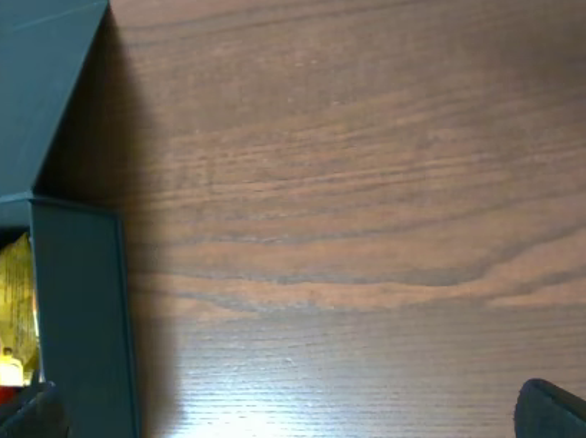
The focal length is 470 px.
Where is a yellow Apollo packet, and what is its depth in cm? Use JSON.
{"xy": [6, 337], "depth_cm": 30.9}
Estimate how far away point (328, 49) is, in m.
0.302
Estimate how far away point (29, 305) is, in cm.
31.7
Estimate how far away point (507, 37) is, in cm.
27.4
